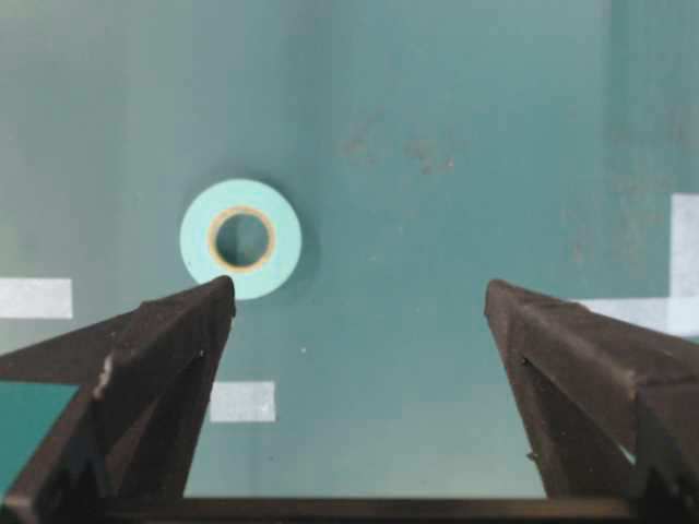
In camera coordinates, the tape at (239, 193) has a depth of 317 millimetres.
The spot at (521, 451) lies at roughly 328 millimetres from the camera.
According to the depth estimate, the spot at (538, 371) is 132 millimetres from the camera.
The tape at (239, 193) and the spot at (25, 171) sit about 102 millimetres from each other.
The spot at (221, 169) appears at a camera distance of 329 millimetres.
